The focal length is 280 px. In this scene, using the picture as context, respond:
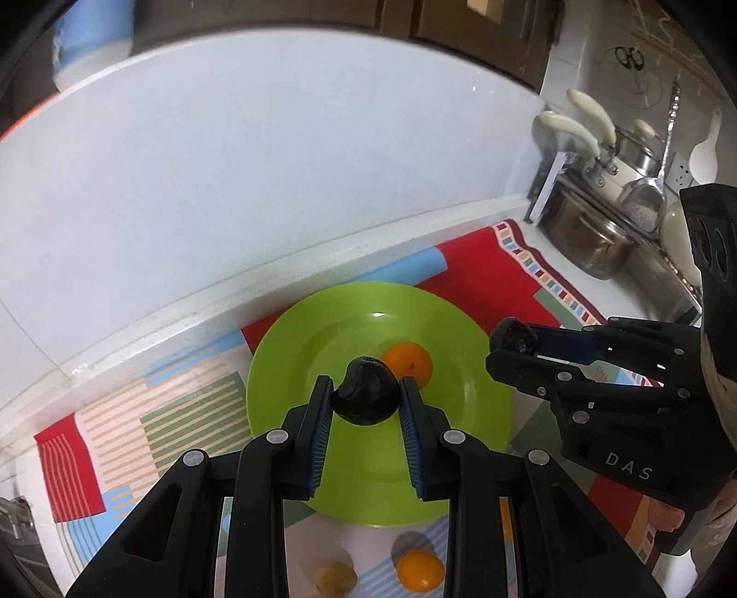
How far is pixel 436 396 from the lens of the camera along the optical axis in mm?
226

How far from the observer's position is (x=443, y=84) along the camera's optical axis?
0.615ft

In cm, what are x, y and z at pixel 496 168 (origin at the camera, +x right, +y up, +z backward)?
(18.4, 20.2, -33.0)

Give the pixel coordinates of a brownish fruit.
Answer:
(335, 577)

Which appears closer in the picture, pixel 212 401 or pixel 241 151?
pixel 241 151

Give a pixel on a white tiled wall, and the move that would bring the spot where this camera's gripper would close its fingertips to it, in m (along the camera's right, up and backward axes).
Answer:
[277,184], offset (-0.064, 0.127, -0.053)

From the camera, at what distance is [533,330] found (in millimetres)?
143

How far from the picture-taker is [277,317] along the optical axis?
0.821 ft

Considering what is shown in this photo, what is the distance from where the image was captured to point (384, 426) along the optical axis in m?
0.207

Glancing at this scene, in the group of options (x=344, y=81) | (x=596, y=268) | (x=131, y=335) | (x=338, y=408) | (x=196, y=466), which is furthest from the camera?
(x=596, y=268)

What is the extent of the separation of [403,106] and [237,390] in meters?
0.274

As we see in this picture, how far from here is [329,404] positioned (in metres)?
0.107

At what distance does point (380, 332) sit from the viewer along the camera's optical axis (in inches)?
10.27

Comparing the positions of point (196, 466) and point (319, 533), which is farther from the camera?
point (319, 533)

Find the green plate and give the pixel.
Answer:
[295, 350]

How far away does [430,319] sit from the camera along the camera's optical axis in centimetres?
26.8

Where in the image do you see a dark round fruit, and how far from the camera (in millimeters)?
(366, 399), 105 millimeters

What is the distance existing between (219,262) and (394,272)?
181 millimetres

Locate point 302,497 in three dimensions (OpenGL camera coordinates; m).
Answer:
(-0.017, -0.051, -0.065)

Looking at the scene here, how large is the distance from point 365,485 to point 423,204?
0.926 ft

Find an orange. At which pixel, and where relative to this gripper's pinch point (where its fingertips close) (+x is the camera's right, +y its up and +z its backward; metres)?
(410, 364), offset (0.034, -0.004, -0.077)

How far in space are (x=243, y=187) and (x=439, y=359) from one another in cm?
21.4
